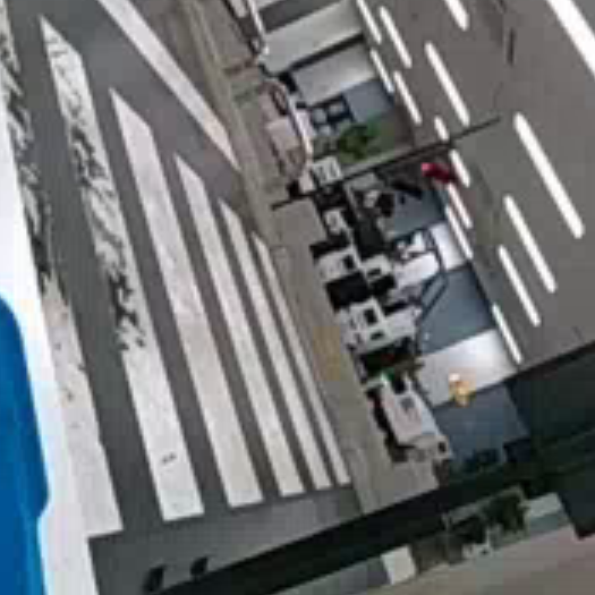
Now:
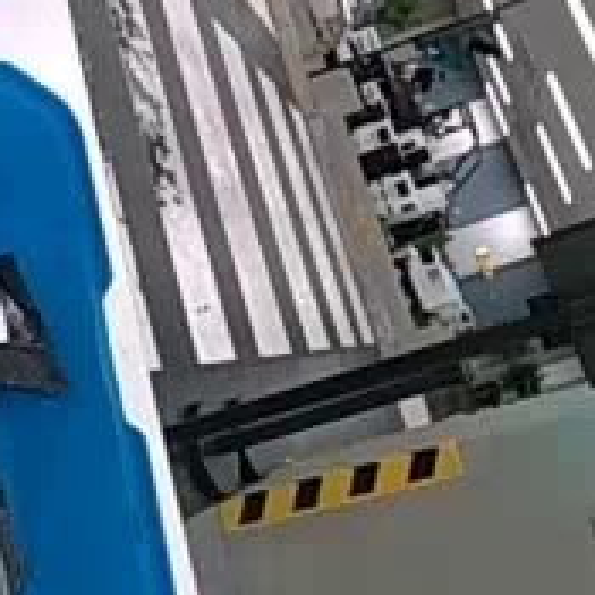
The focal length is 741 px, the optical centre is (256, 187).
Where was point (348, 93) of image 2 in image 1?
[312, 222]
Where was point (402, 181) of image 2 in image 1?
[370, 309]
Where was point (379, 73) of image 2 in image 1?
[341, 201]
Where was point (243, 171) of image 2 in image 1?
[208, 307]
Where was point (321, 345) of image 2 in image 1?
[294, 488]
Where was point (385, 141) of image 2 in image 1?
[351, 269]
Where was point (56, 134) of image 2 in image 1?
out of view
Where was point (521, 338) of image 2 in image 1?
[501, 488]
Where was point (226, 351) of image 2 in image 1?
[192, 505]
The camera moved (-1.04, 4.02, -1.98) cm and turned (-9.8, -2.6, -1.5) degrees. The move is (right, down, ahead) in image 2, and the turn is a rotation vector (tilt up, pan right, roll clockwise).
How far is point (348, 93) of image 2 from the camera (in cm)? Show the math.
Match in image 1: (312, 222)
Lens distortion: small
Without the rotation = (312, 222) rotated by (9.8, 2.6, 1.5) degrees = (347, 97)
Shift in y = 97 - 93 = 4 px, too small to triangulate
Depth: about 746.4 cm
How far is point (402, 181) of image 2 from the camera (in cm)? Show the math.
Match in image 1: (370, 309)
Lens distortion: small
Without the rotation = (370, 309) rotated by (9.8, 2.6, 1.5) degrees = (401, 185)
Shift in y = 185 - 181 = 4 px, too small to triangulate
Depth: about 849.9 cm
